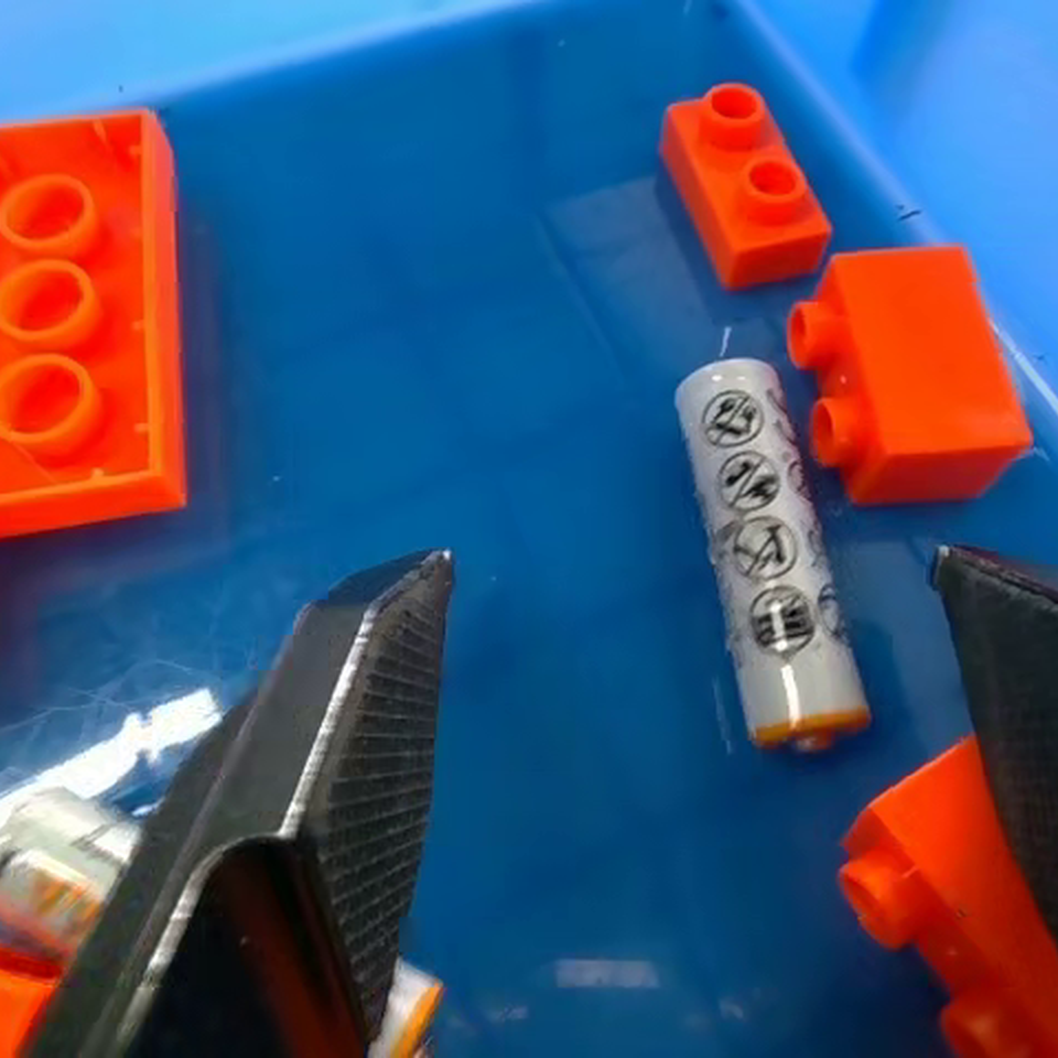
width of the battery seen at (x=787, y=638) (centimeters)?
1.4 centimeters.
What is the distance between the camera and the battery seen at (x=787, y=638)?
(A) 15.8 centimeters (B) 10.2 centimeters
(B) 10.2 centimeters
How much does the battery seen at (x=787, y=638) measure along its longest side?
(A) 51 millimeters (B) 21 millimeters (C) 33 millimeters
(A) 51 millimeters
